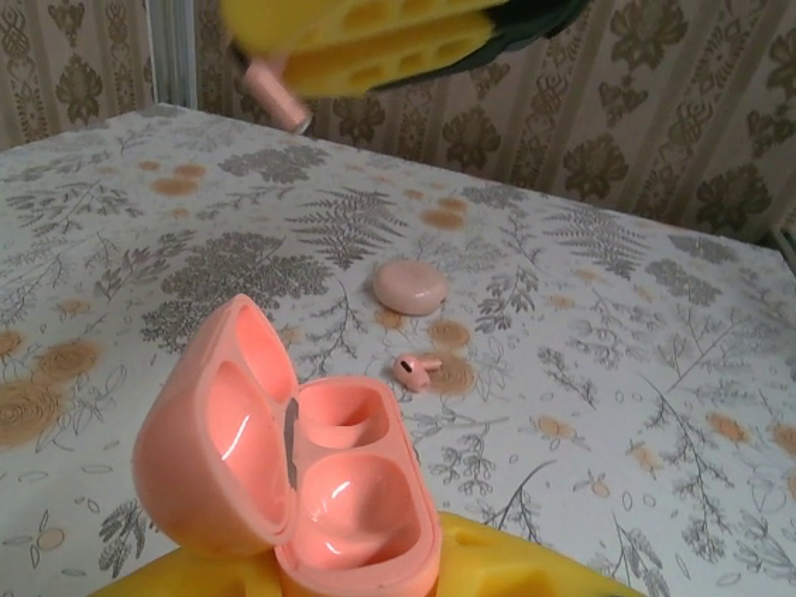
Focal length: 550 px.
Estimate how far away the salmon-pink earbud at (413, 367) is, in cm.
31.2
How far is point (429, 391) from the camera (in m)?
0.302
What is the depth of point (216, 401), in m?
0.070
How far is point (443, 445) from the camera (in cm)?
27.0
